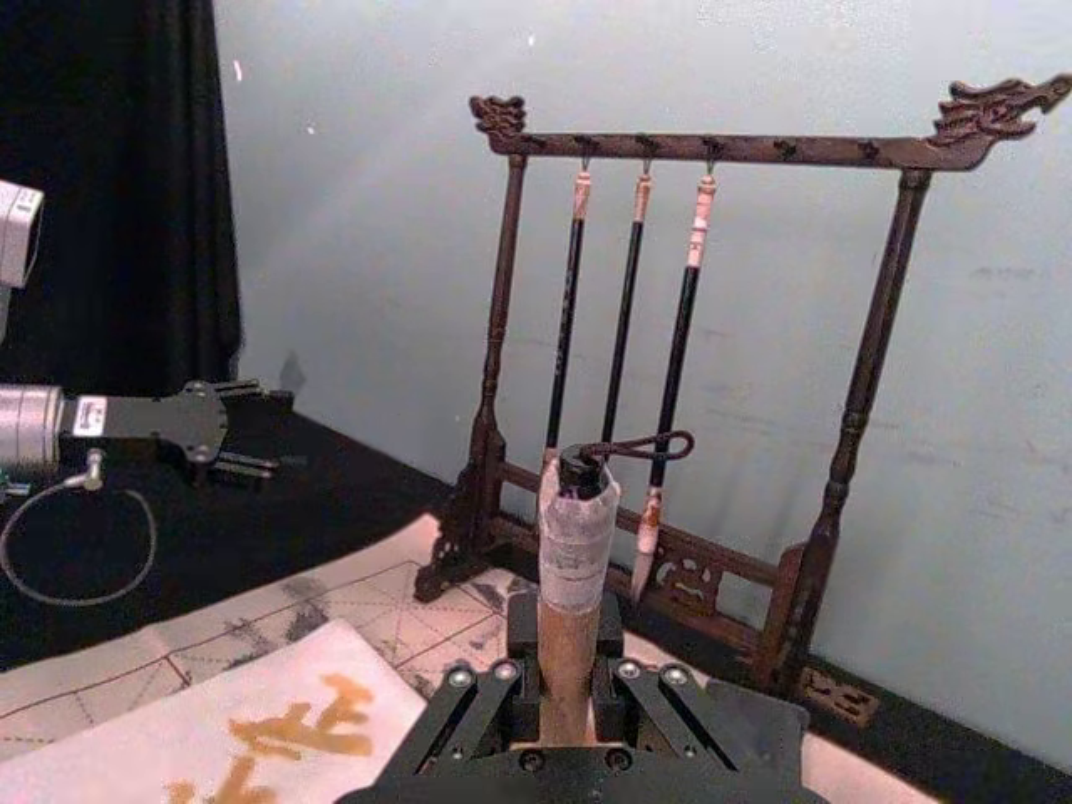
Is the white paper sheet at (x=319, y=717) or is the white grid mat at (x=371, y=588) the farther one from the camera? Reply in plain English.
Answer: Given the white paper sheet at (x=319, y=717) and the white grid mat at (x=371, y=588), the farther one from the lens is the white grid mat.
